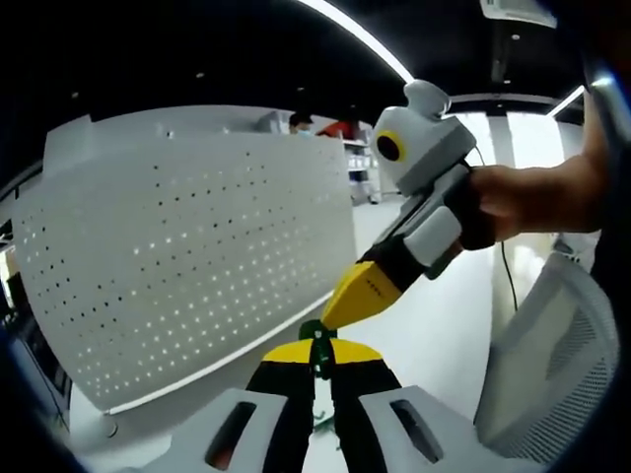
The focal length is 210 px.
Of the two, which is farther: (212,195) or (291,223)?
(291,223)

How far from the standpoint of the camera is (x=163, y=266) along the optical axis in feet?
0.758

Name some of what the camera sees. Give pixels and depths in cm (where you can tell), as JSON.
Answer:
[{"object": "small green hook", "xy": [315, 332], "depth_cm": 11.9}, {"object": "white mesh chair", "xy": [552, 365]}, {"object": "white perforated mounting plate", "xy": [186, 257], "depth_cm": 25.8}]

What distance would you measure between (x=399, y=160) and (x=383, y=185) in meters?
4.742

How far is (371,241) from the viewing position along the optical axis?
0.847 m

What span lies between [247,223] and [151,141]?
8.17 inches

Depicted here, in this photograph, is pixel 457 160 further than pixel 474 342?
No

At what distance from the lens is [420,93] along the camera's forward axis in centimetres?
11.4

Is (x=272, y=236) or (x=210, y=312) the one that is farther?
(x=272, y=236)

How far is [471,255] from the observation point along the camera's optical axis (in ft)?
1.749

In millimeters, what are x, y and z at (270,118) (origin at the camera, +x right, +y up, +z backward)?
(-689, 1746, -2579)

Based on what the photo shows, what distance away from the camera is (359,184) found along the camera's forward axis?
12.905 feet

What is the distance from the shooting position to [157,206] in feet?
0.719

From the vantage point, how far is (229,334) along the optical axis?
0.309 metres

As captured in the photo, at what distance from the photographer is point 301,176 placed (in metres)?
0.403

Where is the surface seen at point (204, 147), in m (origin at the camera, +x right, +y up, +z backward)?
(-0.172, 0.141, -0.259)

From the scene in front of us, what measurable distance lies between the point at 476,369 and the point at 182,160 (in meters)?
0.516

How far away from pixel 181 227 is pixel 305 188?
24.8 cm
